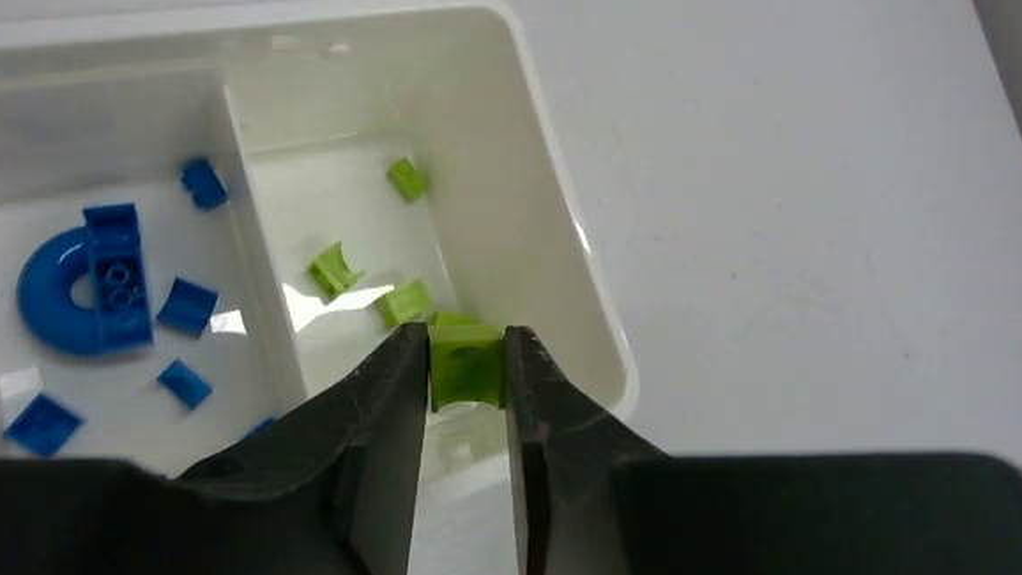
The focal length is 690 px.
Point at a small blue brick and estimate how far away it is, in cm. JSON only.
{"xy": [190, 388], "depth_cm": 23.4}
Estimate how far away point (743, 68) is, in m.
0.387
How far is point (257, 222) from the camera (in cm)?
20.7
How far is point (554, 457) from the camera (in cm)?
7.9
